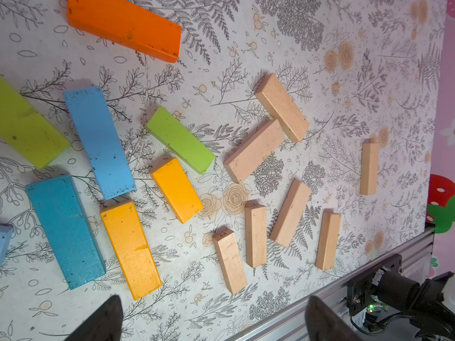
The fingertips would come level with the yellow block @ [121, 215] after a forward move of 3.8 inches.
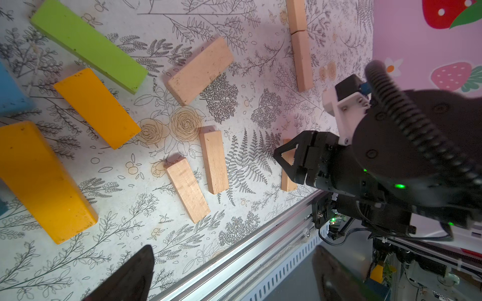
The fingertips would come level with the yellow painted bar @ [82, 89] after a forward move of 3.3 inches.
